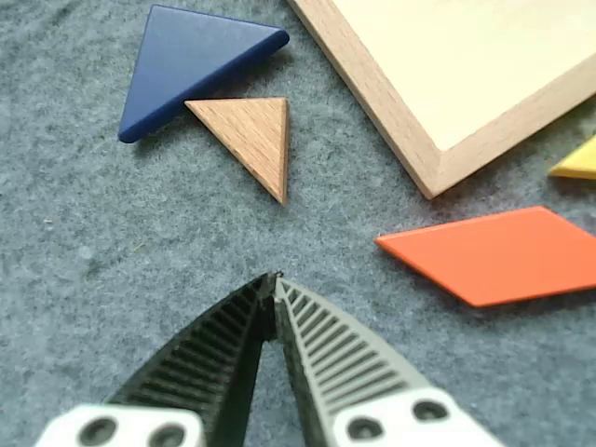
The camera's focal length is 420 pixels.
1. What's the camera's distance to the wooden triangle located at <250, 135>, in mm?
133
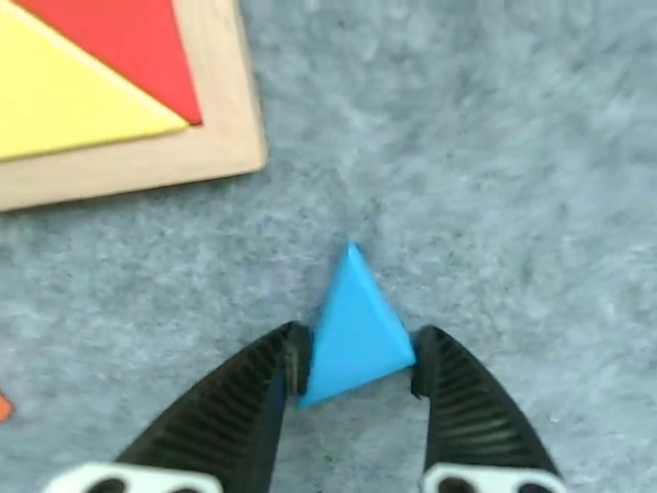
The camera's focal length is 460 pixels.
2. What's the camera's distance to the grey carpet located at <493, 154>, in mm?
95
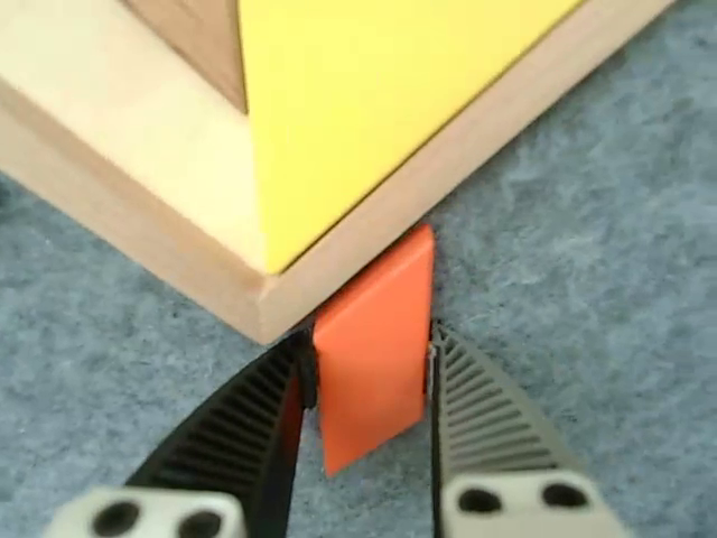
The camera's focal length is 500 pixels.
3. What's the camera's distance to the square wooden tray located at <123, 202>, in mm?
93
